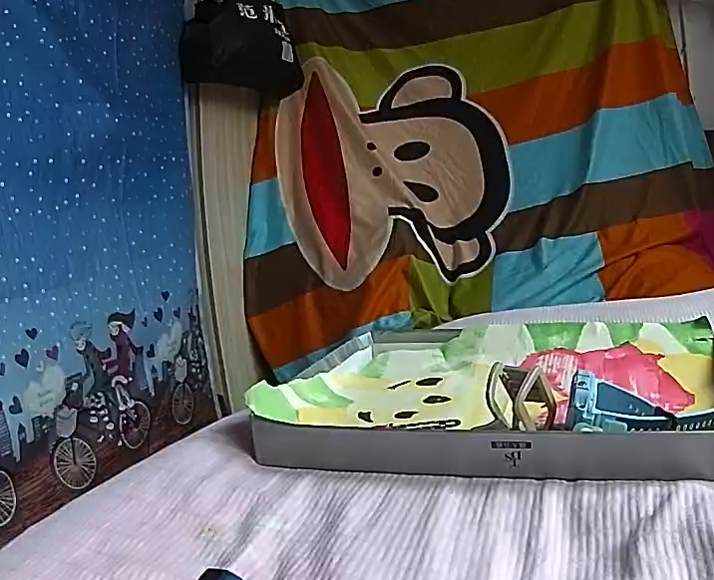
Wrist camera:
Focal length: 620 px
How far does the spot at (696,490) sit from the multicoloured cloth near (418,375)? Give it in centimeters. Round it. 31 cm.
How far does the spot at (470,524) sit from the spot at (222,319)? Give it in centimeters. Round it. 134 cm.
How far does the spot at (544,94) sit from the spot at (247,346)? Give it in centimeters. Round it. 110 cm.
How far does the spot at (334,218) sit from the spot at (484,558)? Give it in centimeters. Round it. 140 cm.
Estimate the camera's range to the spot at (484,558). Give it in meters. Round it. 0.27 m.
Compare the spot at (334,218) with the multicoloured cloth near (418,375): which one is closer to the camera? The multicoloured cloth near (418,375).
